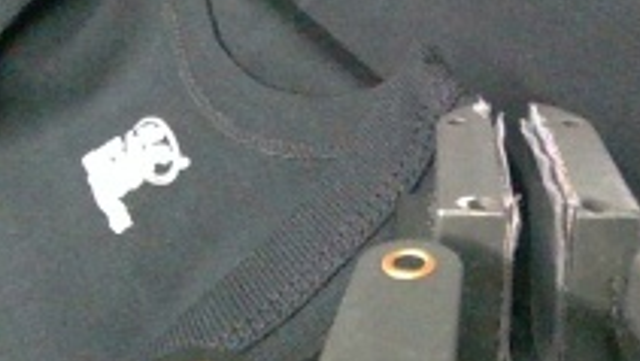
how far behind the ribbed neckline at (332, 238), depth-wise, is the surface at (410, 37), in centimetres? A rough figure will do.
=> Along the optical axis, the surface at (410, 37) is offset behind the ribbed neckline at (332, 238) by 3 centimetres.
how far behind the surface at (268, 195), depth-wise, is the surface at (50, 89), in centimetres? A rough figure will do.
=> Along the optical axis, the surface at (50, 89) is offset behind the surface at (268, 195) by 5 centimetres.
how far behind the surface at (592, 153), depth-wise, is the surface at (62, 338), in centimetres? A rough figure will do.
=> Along the optical axis, the surface at (62, 338) is offset behind the surface at (592, 153) by 9 centimetres.
